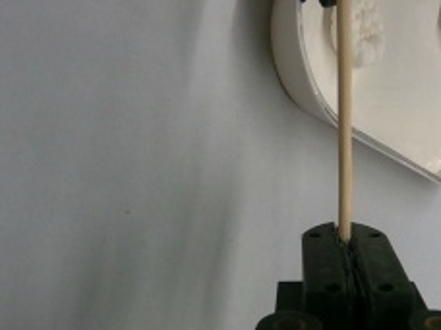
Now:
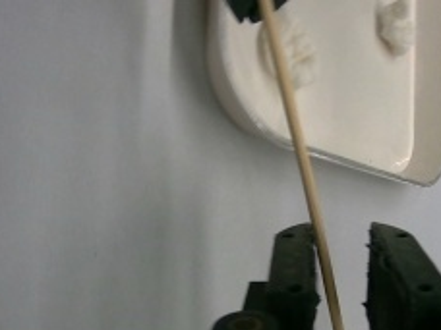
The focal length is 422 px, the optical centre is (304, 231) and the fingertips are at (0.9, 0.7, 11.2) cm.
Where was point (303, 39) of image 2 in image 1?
[373, 15]
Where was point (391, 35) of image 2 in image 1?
out of view
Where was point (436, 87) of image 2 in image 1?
out of view
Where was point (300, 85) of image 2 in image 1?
[361, 65]
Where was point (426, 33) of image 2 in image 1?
out of view
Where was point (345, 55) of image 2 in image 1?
[405, 40]
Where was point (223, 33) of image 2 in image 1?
out of view
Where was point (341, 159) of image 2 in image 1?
[385, 148]
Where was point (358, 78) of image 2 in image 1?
[414, 67]
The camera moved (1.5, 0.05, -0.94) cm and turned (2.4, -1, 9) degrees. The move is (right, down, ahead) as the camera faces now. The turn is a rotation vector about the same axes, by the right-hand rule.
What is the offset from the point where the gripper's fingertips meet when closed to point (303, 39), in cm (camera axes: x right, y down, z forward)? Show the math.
In image 1: (373, 15)
Lens distortion: small
With the camera's turn undone = (373, 15) rotated by (-2.4, 1, -9) degrees = (346, 28)
Shift in x = 346 - 303 = 43 px
Pixels from centre = 346 - 304 = 42 px
Depth = (focal length * move right - pixels from centre * move ahead) / shift = (422 * 1.5 - 42 * (-0.94)) / 43 = (633 - (-39.48)) / 43 = 672.48 / 43 = 15.6 cm
Right of the camera = (x - centre x) * depth / focal length = (303 - 304) * 15.6 / 422 = 0.0 cm
Down from the camera = (y - centre y) * depth / focal length = (39 - 231) * 15.6 / 422 = -7.1 cm
From the fingertips = (right, down, depth) - fingertips = (0.0, -7.1, 15.6) - (0.9, 0.7, 11.2) = (-0.9, -7.8, 4.4) cm
Is that point where the fingertips would close? no
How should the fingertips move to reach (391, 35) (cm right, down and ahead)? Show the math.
In image 1: out of view, so can't triangulate
Depth by eye ~ 20.4 cm
Right of the camera = (x - centre x) * depth / focal length = (391 - 304) * 20.4 / 422 = 4.2 cm
Down from the camera = (y - centre y) * depth / focal length = (35 - 231) * 20.4 / 422 = -9.5 cm
From the fingertips = (right, down, depth) - fingertips = (4.2, -9.5, 20.4) - (0.9, 0.7, 11.2) = (3.3, -10.2, 9.2) cm
Is that point where the fingertips would close? no
